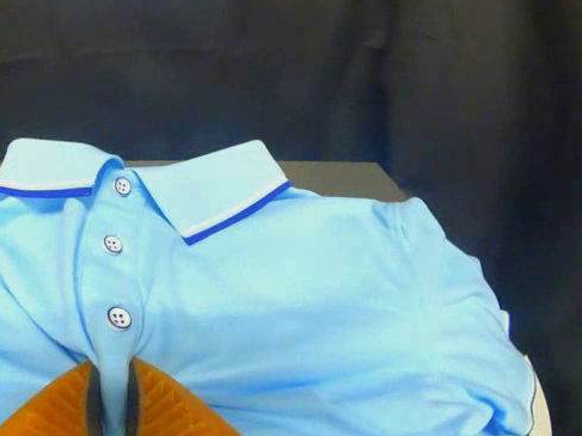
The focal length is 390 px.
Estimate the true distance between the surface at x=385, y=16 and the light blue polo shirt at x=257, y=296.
891 millimetres.
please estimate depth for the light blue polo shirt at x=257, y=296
179 millimetres.
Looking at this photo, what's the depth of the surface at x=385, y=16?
806 millimetres.
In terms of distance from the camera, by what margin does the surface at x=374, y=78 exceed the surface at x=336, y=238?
669 millimetres.
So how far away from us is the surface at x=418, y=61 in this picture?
807 millimetres.
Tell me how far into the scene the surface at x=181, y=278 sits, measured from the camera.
175 millimetres.
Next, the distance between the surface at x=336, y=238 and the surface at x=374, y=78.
796 millimetres.
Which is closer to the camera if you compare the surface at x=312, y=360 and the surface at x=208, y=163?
The surface at x=312, y=360.
